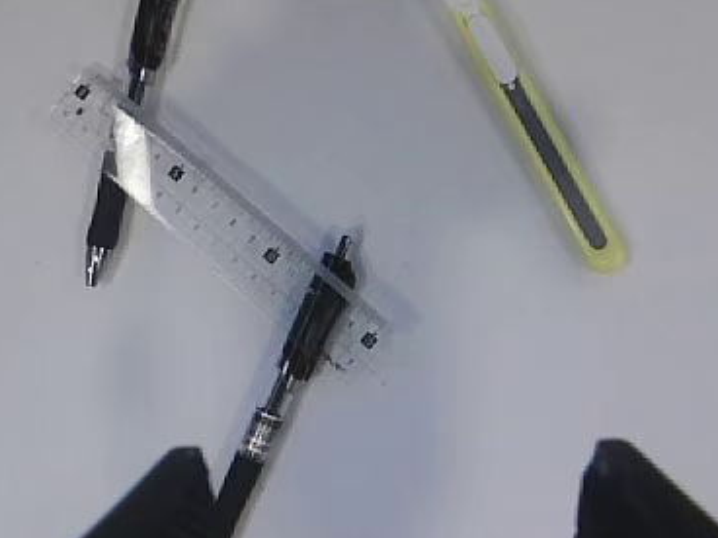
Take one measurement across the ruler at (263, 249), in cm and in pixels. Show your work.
Actual span ≈ 16.2 cm
Opposite edges: (72, 84), (384, 353)
Apparent span = √((384 − 72)² + (353 − 84)²) = 412 px
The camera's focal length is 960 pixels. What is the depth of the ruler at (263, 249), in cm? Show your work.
Distance = focal length × actual span / apparent span = 960 × 16.2 / 412 = 37.7 cm
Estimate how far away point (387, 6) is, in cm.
37.6
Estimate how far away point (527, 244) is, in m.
0.366
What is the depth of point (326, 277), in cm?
36.2
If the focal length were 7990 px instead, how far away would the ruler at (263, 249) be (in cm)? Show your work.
Distance = focal length × actual span / apparent span = 7990 × 16.2 / 412 = 314.2 cm
